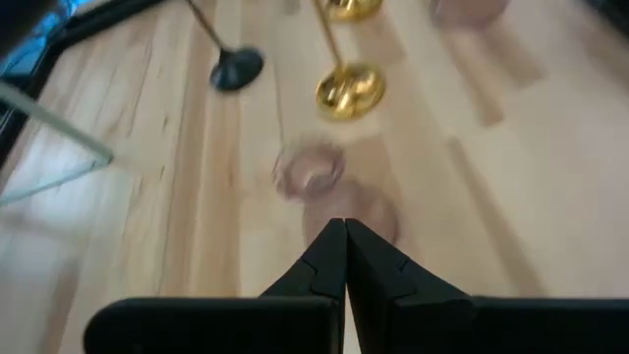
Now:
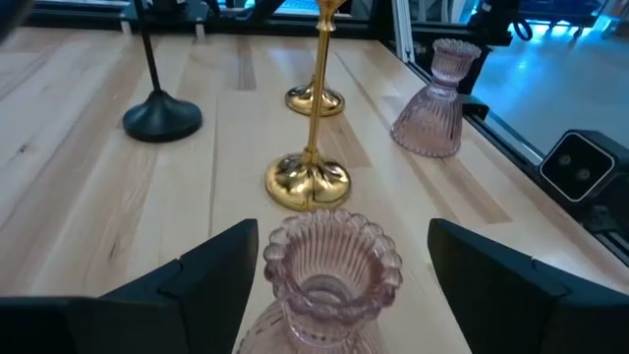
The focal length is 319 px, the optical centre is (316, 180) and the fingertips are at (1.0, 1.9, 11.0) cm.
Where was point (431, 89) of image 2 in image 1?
out of view
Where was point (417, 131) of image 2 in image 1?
[452, 6]
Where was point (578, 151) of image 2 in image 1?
out of view
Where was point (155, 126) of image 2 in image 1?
[232, 78]
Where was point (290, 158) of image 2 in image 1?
[331, 75]
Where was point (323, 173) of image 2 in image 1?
[359, 80]
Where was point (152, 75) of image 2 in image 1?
[215, 41]
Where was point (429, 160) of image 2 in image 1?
[468, 33]
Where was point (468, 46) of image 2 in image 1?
out of view
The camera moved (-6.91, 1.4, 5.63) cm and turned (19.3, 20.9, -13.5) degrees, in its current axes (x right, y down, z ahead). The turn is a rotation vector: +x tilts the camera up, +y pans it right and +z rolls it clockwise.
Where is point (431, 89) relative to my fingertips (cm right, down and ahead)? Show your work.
Same point in image 1: out of view, so can't triangulate
Estimated depth: about 29.6 cm
Right of the camera = (x - centre x) * depth / focal length = (431 - 316) * 29.6 / 319 = 10.7 cm
Down from the camera = (y - centre y) * depth / focal length = (89 - 180) * 29.6 / 319 = -8.4 cm
From the fingertips = (right, down, depth) - fingertips = (10.7, -8.4, 29.6) - (1.0, 1.9, 11.0) = (9.7, -10.3, 18.6) cm
Between the fingers? no
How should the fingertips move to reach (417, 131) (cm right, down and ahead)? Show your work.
Same point in image 1: (452, 6)
Lens distortion: small
Corrected for the turn = (452, 6) rotated by (-19.3, -20.9, 13.5) degrees = (340, 153)
Disparity in x = 340 - 417 = -77 px
Pixels from centre = 340 - 316 = 24 px
Depth = (focal length * move right - pixels from centre * move ahead) / disparity = (319 * (-6.91) - 24 * 5.63) / (-77) = (-2204.29 - 135.12) / (-77) = -2339.41 / (-77) = 30.4 cm
Right of the camera = (x - centre x) * depth / focal length = (417 - 316) * 30.4 / 319 = 9.6 cm
Down from the camera = (y - centre y) * depth / focal length = (131 - 180) * 30.4 / 319 = -4.7 cm
From the fingertips = (right, down, depth) - fingertips = (9.6, -4.7, 30.4) - (1.0, 1.9, 11.0) = (8.6, -6.6, 19.4) cm
Between the fingers? no
